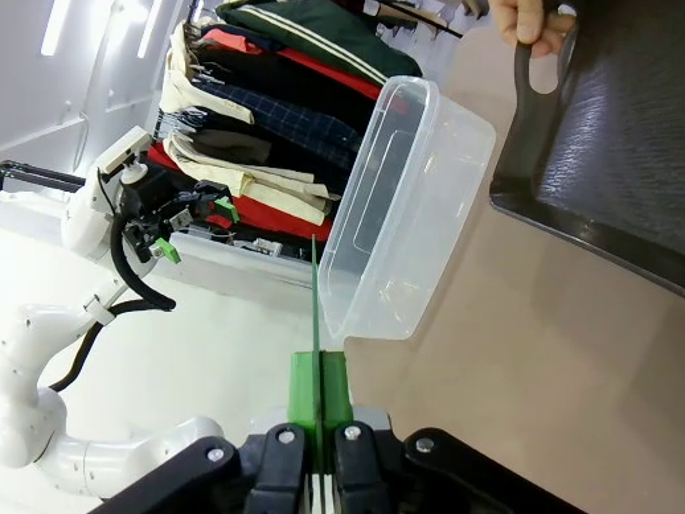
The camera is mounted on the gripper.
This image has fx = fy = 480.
**Question:** Depth check: is the spot at (261, 373) in front of the spot at (247, 86) from the camera's point of view? Return a boolean.
**Answer:** false

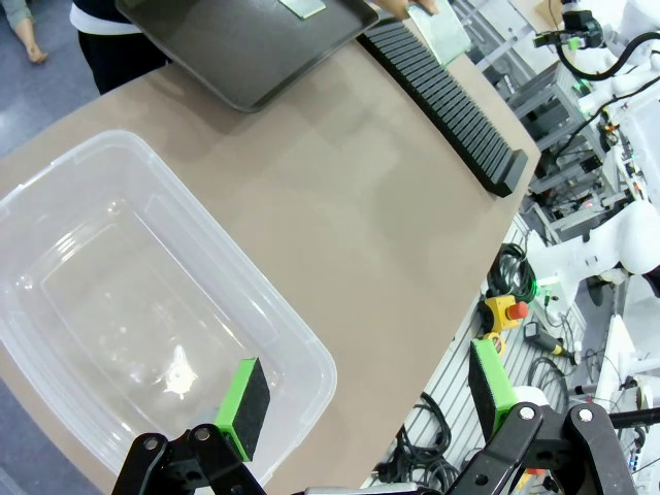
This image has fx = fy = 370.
**Question:** Depth check: is the spot at (597, 312) in front of the spot at (172, 136) from the camera's point of view? Return a boolean.
**Answer:** false

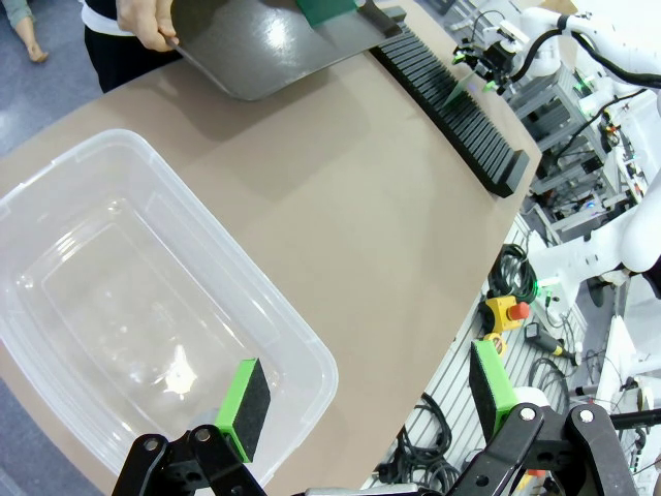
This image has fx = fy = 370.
**Question:** Depth check: is the spot at (50, 28) in front of the spot at (370, 55) from the camera's point of view? Return a boolean.
**Answer:** false

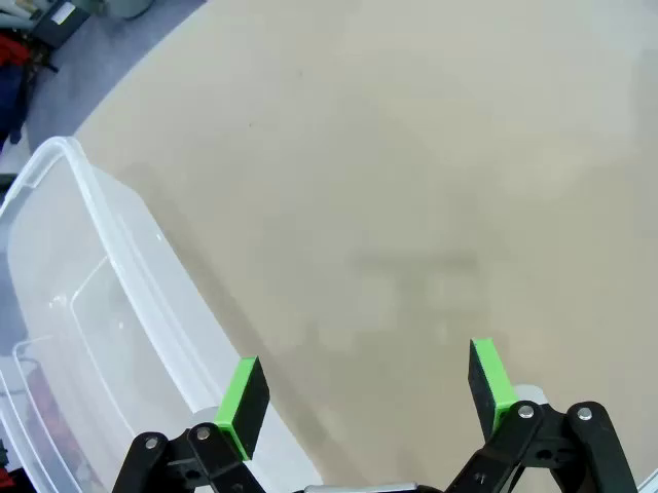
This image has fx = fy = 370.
**Question:** Depth check: is the spot at (440, 478) in front of the box at (129, 252) from the camera's point of view? Return a boolean.
**Answer:** false

